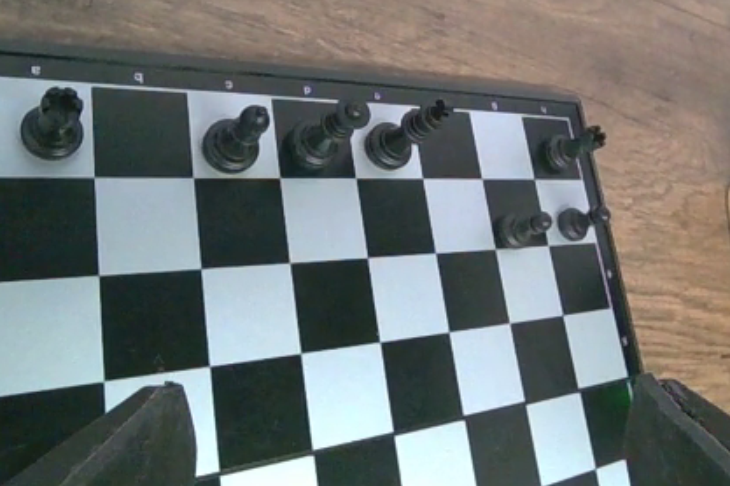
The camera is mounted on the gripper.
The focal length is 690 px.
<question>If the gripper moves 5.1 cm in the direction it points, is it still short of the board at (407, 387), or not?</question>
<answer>Yes.</answer>
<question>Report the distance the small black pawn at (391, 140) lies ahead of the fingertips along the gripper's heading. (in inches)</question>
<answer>6.9 in.</answer>
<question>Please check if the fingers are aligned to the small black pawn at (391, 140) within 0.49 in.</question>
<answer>No.</answer>
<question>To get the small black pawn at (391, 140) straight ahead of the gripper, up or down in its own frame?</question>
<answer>Down.</answer>
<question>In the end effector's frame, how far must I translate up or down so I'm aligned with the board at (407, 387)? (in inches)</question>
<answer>Down by 4.2 in.</answer>
